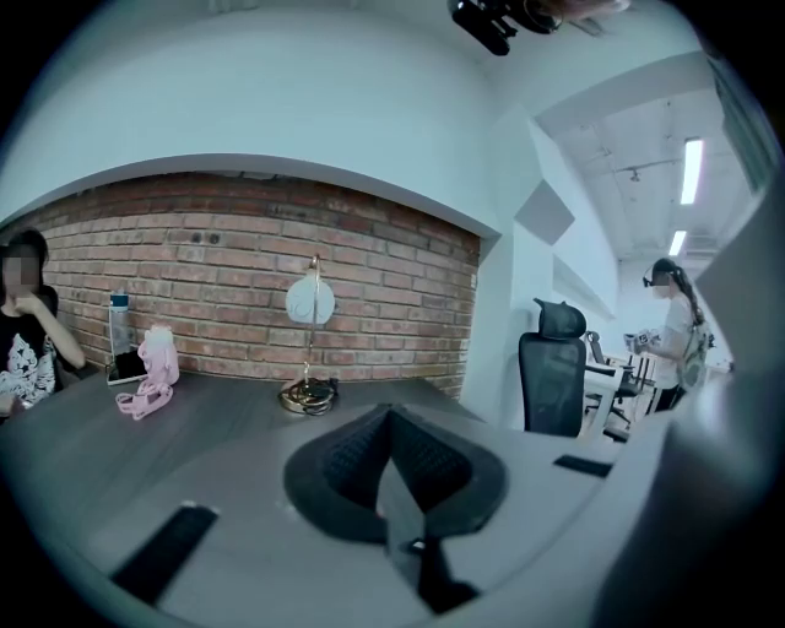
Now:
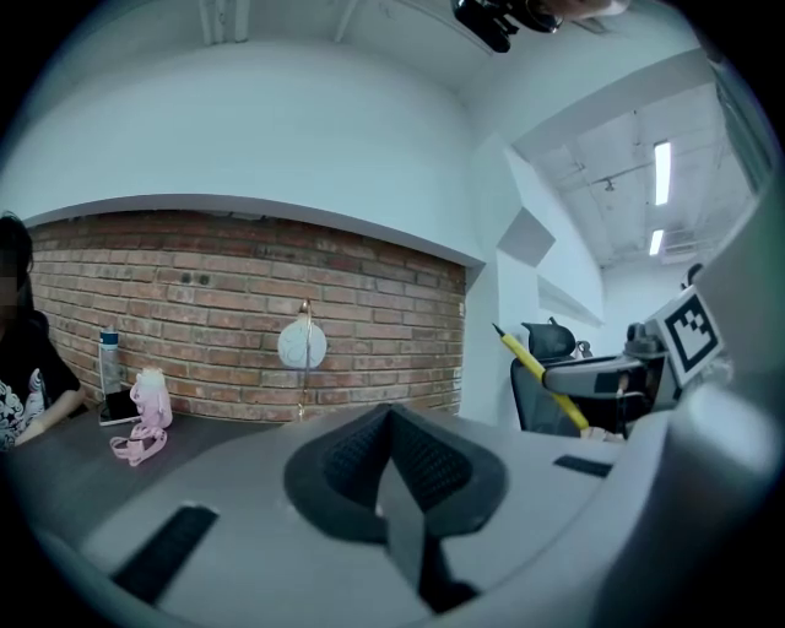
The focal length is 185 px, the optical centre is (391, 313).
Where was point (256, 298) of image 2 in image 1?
[266, 256]
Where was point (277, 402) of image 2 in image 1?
[284, 361]
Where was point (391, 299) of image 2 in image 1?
[402, 264]
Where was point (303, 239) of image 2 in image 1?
[315, 199]
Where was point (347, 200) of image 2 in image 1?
[361, 159]
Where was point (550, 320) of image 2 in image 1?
[562, 303]
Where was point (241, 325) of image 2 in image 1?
[250, 283]
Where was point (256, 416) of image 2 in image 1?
[263, 374]
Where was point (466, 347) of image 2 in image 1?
[475, 320]
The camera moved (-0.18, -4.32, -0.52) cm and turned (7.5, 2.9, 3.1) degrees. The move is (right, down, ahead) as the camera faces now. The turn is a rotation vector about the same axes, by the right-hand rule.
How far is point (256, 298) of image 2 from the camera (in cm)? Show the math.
In image 1: (266, 256)
Lens distortion: too large to triangulate
Depth ≈ 51.0 cm
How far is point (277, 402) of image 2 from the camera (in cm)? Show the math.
In image 1: (284, 361)
Lens distortion: too large to triangulate
Depth ≈ 50.8 cm
